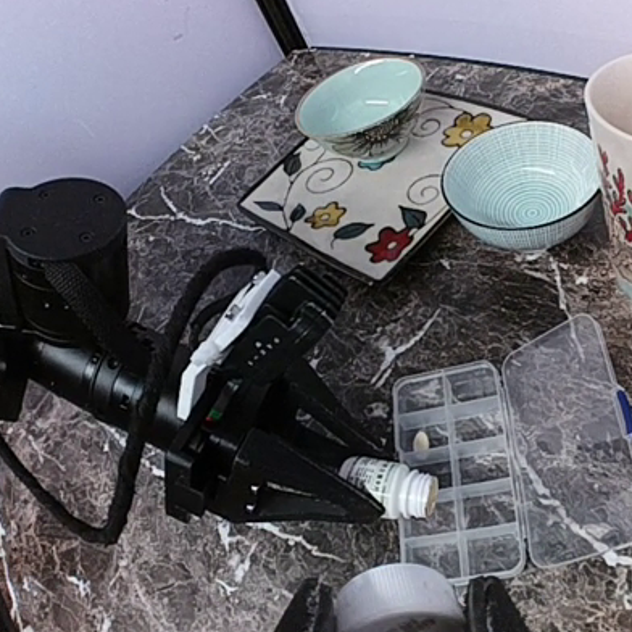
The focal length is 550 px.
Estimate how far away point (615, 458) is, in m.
0.284
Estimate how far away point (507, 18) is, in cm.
51.8
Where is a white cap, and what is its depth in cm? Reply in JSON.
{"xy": [400, 611], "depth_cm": 8.3}
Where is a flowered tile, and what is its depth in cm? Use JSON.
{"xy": [365, 215], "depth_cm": 44.8}
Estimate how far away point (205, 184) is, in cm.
58.6
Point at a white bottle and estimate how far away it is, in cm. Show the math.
Pixel: (407, 494)
Edge pixels: (345, 480), (436, 500)
Size in pixels = sqrt((436 - 345)^2 + (500 - 480)^2) = 93 px
Actual size: about 4.7 cm
Depth = focal length * actual size / size in pixels = 550 * 4.7 / 93 = 27.8 cm
